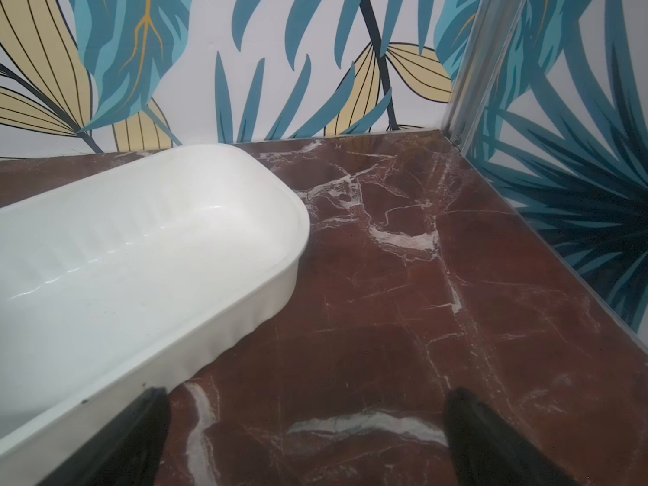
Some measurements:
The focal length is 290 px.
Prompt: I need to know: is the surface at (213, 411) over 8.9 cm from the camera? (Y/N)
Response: Y

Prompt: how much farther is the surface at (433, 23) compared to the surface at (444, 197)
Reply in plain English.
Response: The surface at (433, 23) sits 5.3 cm further back.

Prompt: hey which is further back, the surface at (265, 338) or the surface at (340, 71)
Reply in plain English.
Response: The surface at (340, 71) is the farther one.

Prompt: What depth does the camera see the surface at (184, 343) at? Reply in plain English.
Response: 15.1 cm from the camera.

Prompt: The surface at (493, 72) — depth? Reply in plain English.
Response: Approximately 40.4 cm.

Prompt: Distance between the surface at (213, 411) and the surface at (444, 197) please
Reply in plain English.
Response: Around 28.8 cm.

